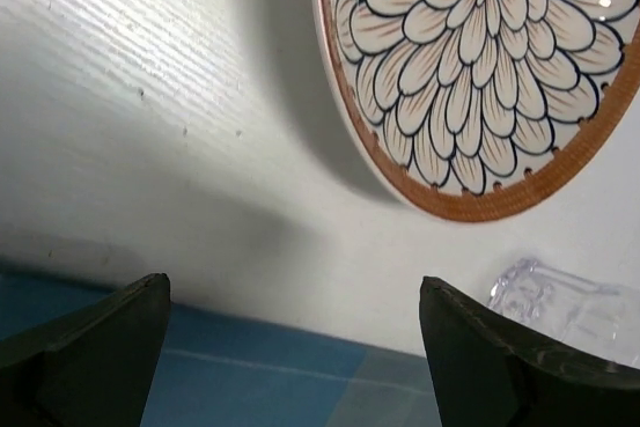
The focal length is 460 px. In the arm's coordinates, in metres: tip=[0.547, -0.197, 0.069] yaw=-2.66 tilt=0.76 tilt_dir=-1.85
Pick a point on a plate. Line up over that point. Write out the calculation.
Plate: pixel (485, 71)
Where the gripper would land: (234, 241)
Gap right in the picture ≈ 0.126 m
Gap up in the picture ≈ 0.065 m
Picture right, in the arm's axes = (cos(yaw), sin(yaw)) = (cos(-2.66), sin(-2.66)) = (-0.886, -0.463)
Picture up, in the arm's axes = (-sin(yaw), cos(yaw)) = (0.463, -0.886)
Move = gap right * picture right + gap up * picture up = 0.126 * (-0.886, -0.463) + 0.065 * (0.463, -0.886) = (-0.082, -0.116) m
Goal = tip + move = (0.547, -0.197) + (-0.082, -0.116) = (0.465, -0.313) m
Length of the move = sqrt((-0.082)^2 + (-0.116)^2) = 0.142 m
Already lined up (within 0.02 m)? 0.142 >= 0.02, so no
